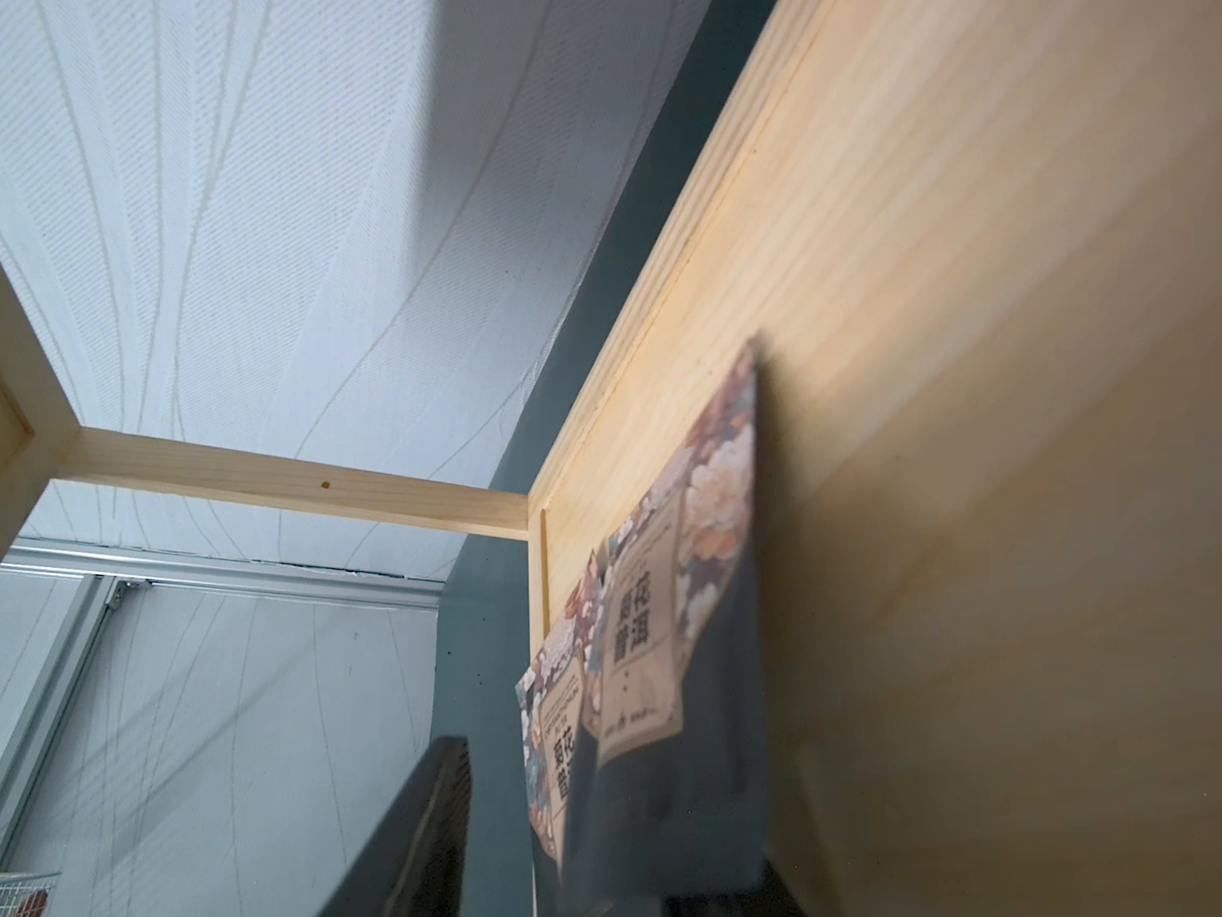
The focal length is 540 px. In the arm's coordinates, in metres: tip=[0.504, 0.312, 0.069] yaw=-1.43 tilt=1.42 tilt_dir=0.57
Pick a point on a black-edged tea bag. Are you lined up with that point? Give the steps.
Black-edged tea bag: pixel (667, 811)
Going straight down, the gripper lands at: (730, 784)
Error right in the picture: about 0.016 m, after correcting for the viewing angle (in raw pixels, the point is left of the landing spot)
Error up in the picture: about -0.006 m
Picture right, in the arm's axes = (cos(yaw), sin(yaw)) = (cos(-1.43), sin(-1.43)) = (0.140, -0.990)
Picture up, in the arm's axes = (-sin(yaw), cos(yaw)) = (0.990, 0.140)
Move = error right * picture right + error up * picture up = 0.016 * (0.140, -0.990) + (-0.006) * (0.990, 0.140) = (-0.004, -0.017) m
Target = tip + move = (0.504, 0.312) + (-0.004, -0.017) = (0.500, 0.295) m
Length of the move = sqrt((-0.004)^2 + (-0.017)^2) = 0.017 m
Lined up (within 0.02 m)? 0.017 < 0.02, so yes
